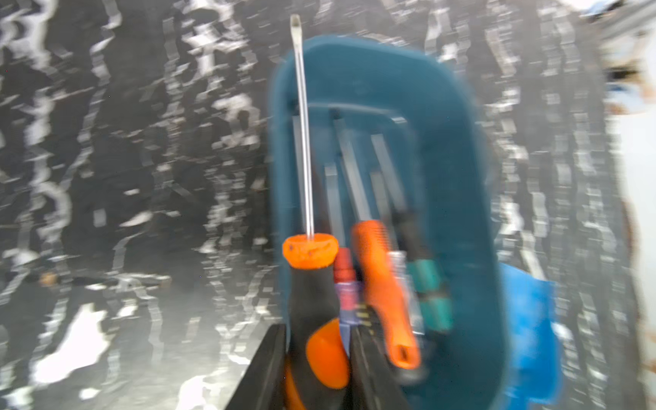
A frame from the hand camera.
Query: Which of the spot at column 55, row 340 or the spot at column 494, row 53 is the shorter distance from the camera?
Result: the spot at column 55, row 340
Query: Tell me how far into the scene the spot at column 552, row 204 sits, measured from the camera. Round it.
Result: 0.32m
Query: Work out how far the spot at column 423, row 360 is from the camera's viewpoint. Round it.
Result: 0.22m
Query: Looking at this photo, what's the depth of the spot at column 40, row 172? Round it.
Result: 0.15m
Query: what is distance of the spot at column 244, row 369 to the camera
Round it.
Result: 0.18m
Query: Checking: how far is the spot at column 55, row 340 from the spot at column 423, row 360? Round it.
Result: 0.25m
Query: Can you tell how far the spot at column 498, row 156 is from the camera? Round it.
Result: 0.30m
